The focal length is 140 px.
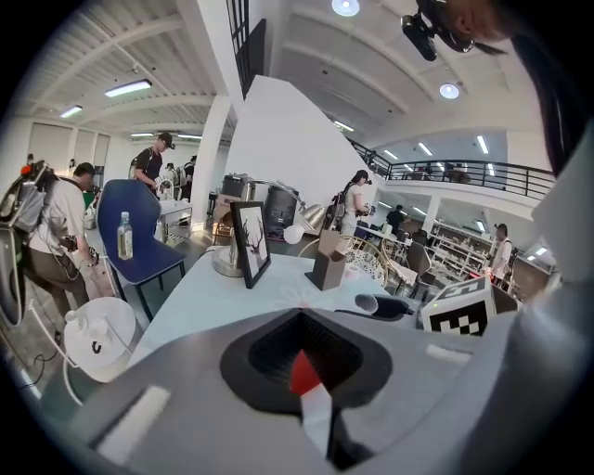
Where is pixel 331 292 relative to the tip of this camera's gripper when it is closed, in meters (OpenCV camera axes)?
(0.086, 0.099, 0.270)

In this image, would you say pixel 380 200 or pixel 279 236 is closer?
pixel 279 236

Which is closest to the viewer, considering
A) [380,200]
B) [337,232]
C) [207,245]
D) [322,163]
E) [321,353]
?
[321,353]

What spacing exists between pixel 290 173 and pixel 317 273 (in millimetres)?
2862

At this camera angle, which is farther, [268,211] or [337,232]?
[268,211]

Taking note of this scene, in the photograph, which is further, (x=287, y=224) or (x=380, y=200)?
(x=380, y=200)

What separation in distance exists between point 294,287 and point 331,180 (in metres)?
3.201

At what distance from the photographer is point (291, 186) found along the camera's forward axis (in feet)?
9.552

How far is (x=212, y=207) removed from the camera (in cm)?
310.1

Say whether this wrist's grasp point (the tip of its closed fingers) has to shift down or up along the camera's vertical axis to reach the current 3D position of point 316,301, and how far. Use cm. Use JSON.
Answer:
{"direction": "down", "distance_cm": 10.2}

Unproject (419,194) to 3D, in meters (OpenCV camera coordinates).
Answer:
(3.744, -1.388, 3.430)

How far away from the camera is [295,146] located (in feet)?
8.739

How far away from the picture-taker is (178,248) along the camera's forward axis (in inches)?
58.86

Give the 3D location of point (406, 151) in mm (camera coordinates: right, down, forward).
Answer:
(4139, -3355, 4054)

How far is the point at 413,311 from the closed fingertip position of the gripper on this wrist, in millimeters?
150

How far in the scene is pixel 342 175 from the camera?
3115mm

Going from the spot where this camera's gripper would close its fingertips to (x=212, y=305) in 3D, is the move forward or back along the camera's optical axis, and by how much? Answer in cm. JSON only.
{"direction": "forward", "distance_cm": 12.2}

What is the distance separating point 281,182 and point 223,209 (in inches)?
54.19

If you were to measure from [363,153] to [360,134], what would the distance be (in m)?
1.277

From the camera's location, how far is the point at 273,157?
2643 mm

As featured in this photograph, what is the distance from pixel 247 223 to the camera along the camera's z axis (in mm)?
315

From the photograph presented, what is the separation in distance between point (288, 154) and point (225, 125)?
6.430 ft

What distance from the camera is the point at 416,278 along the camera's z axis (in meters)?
1.289

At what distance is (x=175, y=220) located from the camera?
1.403m

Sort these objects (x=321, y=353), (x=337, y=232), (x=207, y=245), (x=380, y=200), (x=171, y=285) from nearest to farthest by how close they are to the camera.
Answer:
(x=321, y=353), (x=337, y=232), (x=171, y=285), (x=207, y=245), (x=380, y=200)

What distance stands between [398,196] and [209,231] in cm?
579.0

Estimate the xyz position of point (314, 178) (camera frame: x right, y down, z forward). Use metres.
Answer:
(0.346, -1.355, 2.972)
